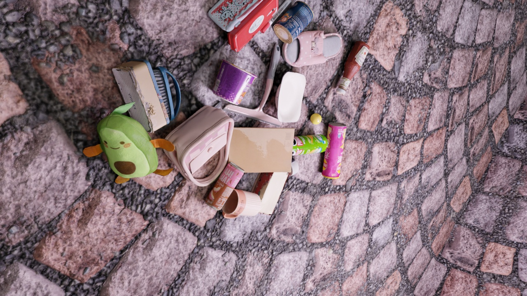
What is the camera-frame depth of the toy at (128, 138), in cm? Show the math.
Edge pixels: (110, 112), (168, 174)
True span across the view ≈ 20.2 cm
Span in the image = √((168 − 110)² + (174 − 112)²) = 85 px
Focal length ≈ 380 px
Distance from the camera = focal length × true span ÷ span in the image = 380 × 20.2 ÷ 85 = 90.3 cm
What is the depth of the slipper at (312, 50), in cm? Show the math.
Edge pixels: (281, 51), (342, 41)
True span across the view ≈ 20.6 cm
Span in the image = √((342 − 281)² + (51 − 41)²) = 62 px
Distance from the camera = focal length × true span ÷ span in the image = 380 × 20.6 ÷ 62 = 126.3 cm
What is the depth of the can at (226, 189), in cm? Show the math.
Edge pixels: (237, 165), (210, 206)
True span across the view ≈ 15.2 cm
Span in the image = √((237 − 210)² + (206 − 165)²) = 49 px
Distance from the camera = focal length × true span ÷ span in the image = 380 × 15.2 ÷ 49 = 117.9 cm
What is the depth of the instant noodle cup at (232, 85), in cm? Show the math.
Edge pixels: (221, 60), (256, 78)
True span across the view ≈ 11.0 cm
Span in the image = √((256 − 221)² + (78 − 60)²) = 39 px
Distance from the camera = focal length × true span ÷ span in the image = 380 × 11.0 ÷ 39 = 107.2 cm
